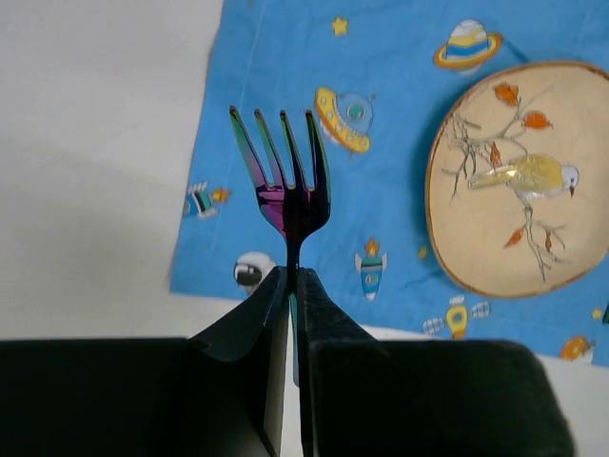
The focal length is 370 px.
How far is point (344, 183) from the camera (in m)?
0.296
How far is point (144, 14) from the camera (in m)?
0.254
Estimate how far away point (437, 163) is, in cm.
29.5
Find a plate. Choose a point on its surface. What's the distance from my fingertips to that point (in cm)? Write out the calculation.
Where the fingertips would meet: at (292, 274), depth ≈ 14.9 cm
Plate: at (517, 186), depth ≈ 31.7 cm
Forward = object depth − fingertip depth = 31.7 − 14.9 = 16.8 cm
Right of the fingertips ≈ 18.6 cm
Down from the fingertips ≈ -5.7 cm
Straight-line distance = √(forward² + right² + down²) = √(16.8² + 18.6² + (-5.7)²) = 25.7 cm
